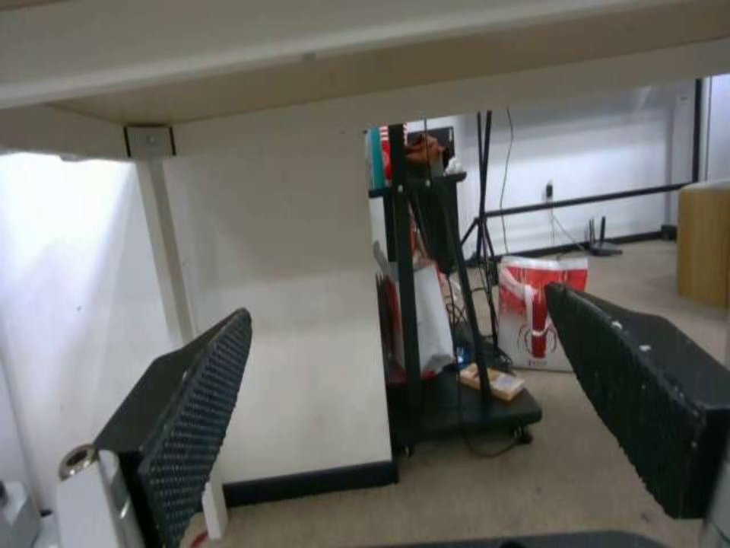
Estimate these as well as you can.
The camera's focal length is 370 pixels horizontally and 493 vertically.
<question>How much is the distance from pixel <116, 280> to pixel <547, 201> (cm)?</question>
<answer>295.8 centimeters</answer>
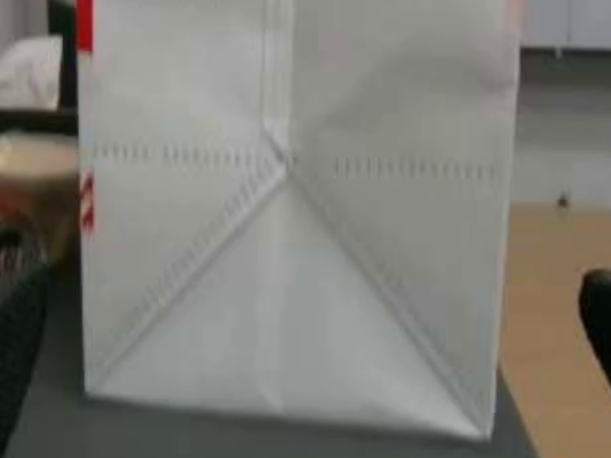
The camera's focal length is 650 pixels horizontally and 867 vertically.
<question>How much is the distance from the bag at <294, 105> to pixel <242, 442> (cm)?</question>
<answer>11.5 centimeters</answer>
